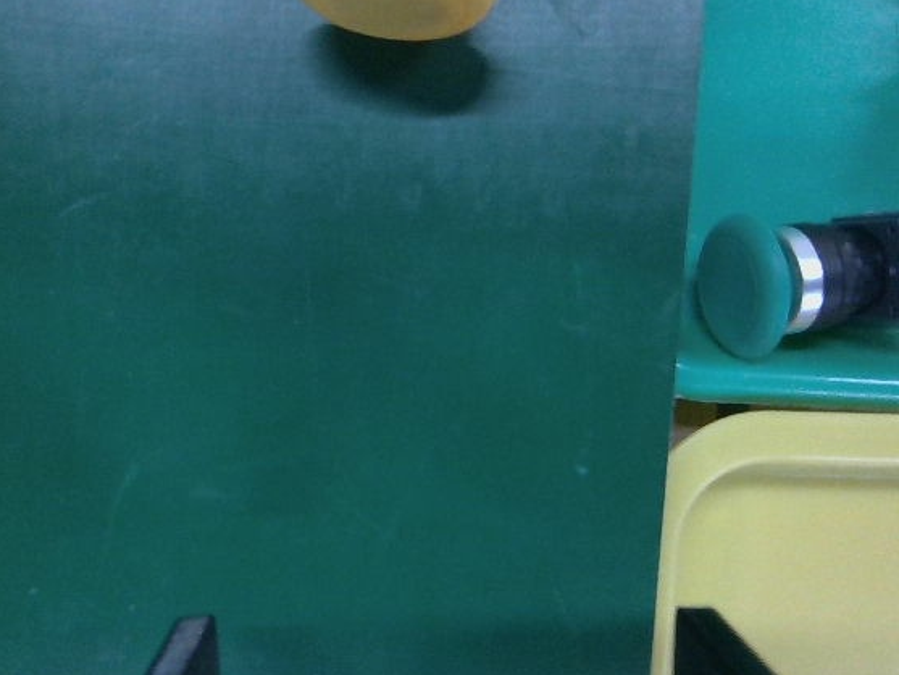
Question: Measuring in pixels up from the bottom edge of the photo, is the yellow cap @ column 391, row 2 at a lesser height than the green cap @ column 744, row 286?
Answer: no

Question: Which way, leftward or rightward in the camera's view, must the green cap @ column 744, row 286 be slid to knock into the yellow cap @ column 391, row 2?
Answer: leftward

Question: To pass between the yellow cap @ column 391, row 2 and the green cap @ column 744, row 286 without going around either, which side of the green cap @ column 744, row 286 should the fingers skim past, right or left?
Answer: left

